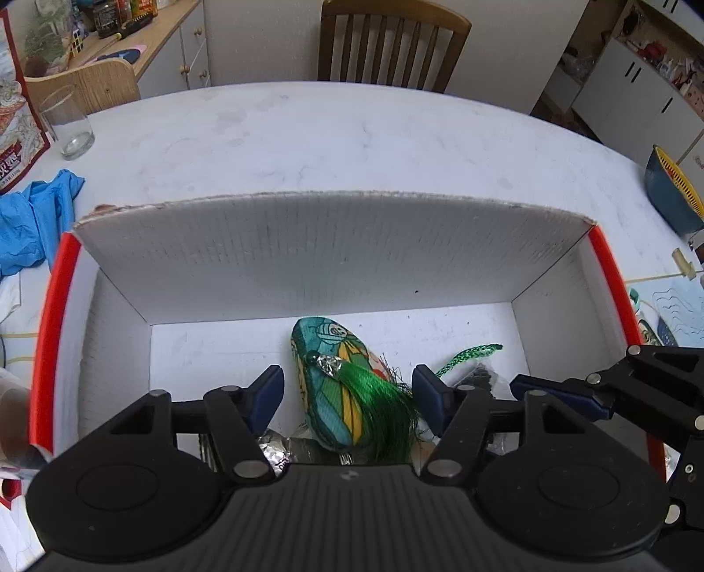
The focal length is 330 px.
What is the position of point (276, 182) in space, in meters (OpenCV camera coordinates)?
(-0.061, -0.095, 0.269)

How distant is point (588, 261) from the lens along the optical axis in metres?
0.159

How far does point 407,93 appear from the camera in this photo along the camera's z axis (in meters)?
0.372

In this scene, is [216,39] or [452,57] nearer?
[216,39]

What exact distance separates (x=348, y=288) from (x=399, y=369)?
65 millimetres

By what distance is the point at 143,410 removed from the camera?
3.12 inches

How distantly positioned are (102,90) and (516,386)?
0.546 meters

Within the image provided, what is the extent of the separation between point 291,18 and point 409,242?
3.162 feet

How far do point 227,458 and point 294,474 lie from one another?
1.7cm

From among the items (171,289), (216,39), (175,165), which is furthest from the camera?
(216,39)

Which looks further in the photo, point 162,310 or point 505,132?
point 505,132

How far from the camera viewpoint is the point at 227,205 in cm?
12.2

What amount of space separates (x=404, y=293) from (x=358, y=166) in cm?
14.8

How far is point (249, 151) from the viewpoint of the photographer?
28.3cm

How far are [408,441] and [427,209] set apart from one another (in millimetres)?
104

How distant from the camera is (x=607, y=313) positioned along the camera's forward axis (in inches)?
5.71

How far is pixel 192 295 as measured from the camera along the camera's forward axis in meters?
0.171

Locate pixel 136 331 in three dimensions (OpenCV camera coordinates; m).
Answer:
(-0.130, 0.024, 0.172)

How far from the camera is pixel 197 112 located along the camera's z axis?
0.305m

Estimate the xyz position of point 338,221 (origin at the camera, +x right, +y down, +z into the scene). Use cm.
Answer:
(-0.4, -3.1, 14.1)

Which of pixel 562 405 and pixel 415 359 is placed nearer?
pixel 562 405

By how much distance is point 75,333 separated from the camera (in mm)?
101

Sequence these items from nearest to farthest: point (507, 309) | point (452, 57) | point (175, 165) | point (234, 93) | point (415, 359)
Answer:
1. point (415, 359)
2. point (507, 309)
3. point (175, 165)
4. point (234, 93)
5. point (452, 57)
